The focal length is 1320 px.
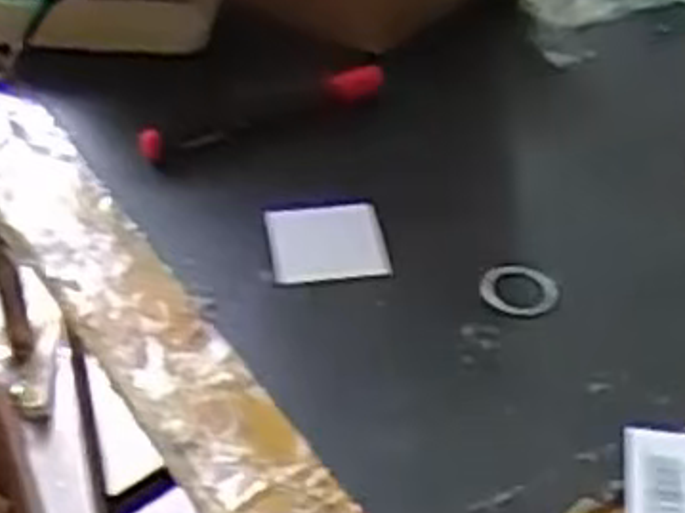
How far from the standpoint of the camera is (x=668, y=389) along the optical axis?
0.559m

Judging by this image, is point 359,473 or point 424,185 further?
point 424,185

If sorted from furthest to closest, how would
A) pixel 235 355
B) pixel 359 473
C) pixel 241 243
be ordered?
pixel 241 243 → pixel 235 355 → pixel 359 473

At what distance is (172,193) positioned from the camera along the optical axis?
690mm

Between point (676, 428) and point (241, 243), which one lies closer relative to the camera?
point (676, 428)

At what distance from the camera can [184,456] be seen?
1.760ft

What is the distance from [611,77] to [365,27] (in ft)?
0.576

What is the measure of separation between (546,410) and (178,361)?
0.161 m

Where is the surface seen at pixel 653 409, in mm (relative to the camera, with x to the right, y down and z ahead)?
(130, 64, 552)

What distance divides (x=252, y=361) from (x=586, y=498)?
161 mm

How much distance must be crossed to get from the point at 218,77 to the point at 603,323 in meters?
0.294

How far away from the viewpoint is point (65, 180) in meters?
0.700

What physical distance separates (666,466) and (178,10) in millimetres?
376

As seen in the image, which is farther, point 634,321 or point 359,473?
point 634,321

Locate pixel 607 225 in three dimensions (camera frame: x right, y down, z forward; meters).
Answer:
(0.136, -0.016, 0.677)

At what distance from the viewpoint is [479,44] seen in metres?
0.800

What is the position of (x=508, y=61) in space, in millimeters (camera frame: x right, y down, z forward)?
(99, -116, 784)

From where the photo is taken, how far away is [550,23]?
2.571 ft

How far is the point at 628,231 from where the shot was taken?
0.670 m

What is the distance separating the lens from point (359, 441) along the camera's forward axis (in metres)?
0.540

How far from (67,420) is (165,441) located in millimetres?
990

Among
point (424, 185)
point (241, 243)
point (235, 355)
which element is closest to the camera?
point (235, 355)

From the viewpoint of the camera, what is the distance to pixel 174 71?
0.773 metres
